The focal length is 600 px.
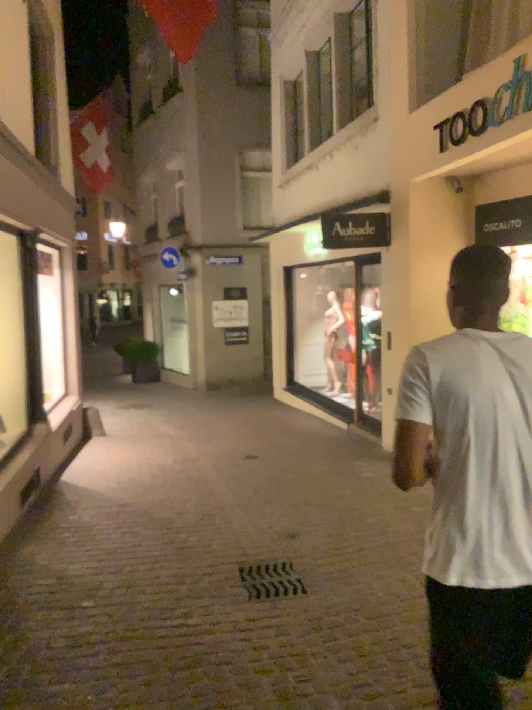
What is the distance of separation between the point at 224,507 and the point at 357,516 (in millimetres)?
1081

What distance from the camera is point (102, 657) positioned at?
2793mm

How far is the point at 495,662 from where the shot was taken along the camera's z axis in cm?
173

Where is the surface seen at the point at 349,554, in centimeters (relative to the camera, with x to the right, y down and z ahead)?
(55, 136, 392)

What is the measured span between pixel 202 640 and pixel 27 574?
1383mm

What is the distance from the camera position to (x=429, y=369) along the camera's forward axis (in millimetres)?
1532

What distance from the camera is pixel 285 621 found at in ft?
10.2

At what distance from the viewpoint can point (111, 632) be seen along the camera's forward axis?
9.88 ft

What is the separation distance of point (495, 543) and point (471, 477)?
178mm

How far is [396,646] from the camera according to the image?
2.84 metres

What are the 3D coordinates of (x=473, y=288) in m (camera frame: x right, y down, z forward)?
(0.57, -0.16, 1.62)

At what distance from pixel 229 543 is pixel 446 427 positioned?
2985 millimetres

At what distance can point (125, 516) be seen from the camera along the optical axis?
472 cm

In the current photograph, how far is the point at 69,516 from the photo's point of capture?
472 cm

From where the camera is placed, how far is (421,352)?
1562 millimetres

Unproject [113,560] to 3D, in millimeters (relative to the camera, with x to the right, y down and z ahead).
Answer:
(-989, 1392, 3902)

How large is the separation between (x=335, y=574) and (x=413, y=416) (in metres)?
2.42
